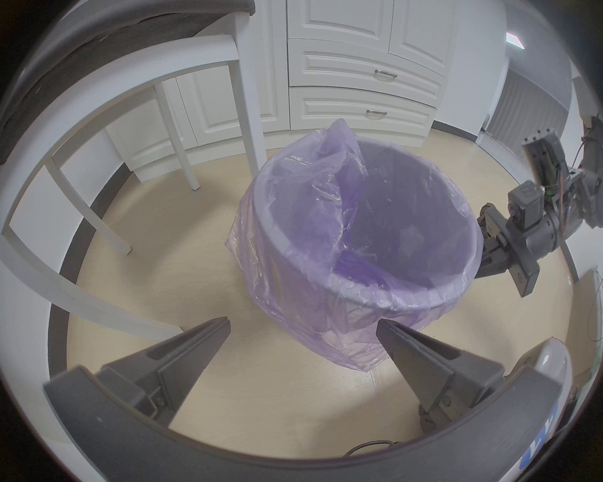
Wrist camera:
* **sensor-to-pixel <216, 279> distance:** 33.5 centimeters
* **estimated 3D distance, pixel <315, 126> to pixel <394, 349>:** 78.6 centimeters
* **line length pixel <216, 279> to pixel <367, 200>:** 34.0 centimeters
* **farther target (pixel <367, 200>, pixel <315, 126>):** Pixel <315, 126>
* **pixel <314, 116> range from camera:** 57.8 centimeters
